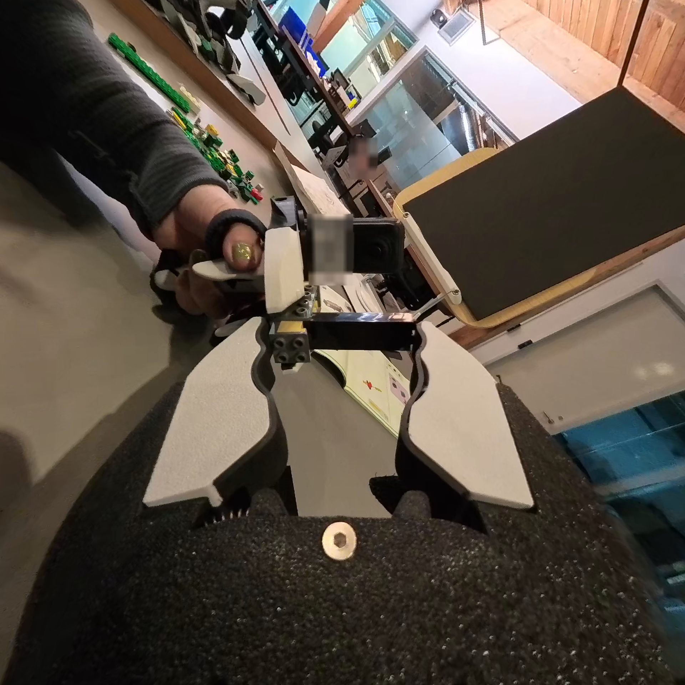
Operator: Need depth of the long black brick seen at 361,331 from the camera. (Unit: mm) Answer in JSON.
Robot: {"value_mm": 127}
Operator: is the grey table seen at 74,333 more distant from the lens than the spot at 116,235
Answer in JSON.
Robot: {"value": false}
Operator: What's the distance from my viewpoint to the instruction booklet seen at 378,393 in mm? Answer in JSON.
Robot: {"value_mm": 430}
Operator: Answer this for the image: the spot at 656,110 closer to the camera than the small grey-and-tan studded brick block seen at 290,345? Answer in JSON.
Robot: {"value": false}
